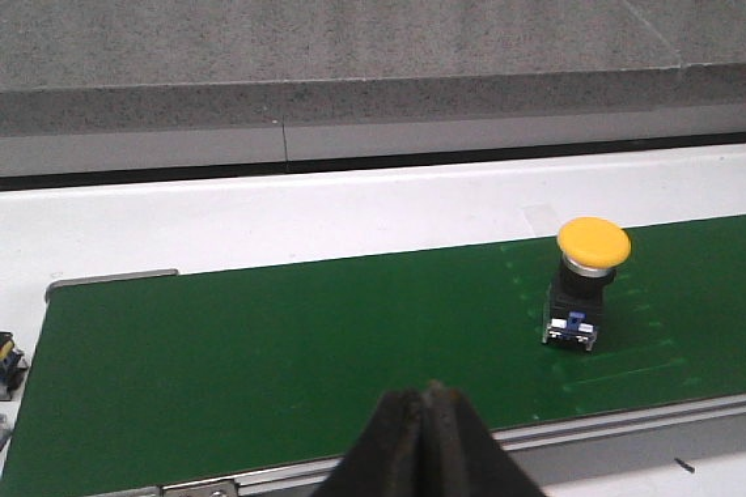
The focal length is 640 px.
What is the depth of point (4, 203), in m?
0.563
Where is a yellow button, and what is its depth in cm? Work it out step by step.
Pixel: (594, 242)
Edges: (563, 227), (626, 258)
Size in the image = sqrt((626 - 563)^2 + (258 - 227)^2) = 70 px
Physical size: about 3.9 cm
Distance = focal length * physical size / size in the image = 640 * 3.9 / 70 = 35.7 cm
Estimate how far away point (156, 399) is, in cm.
34.7
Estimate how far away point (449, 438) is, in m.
0.096
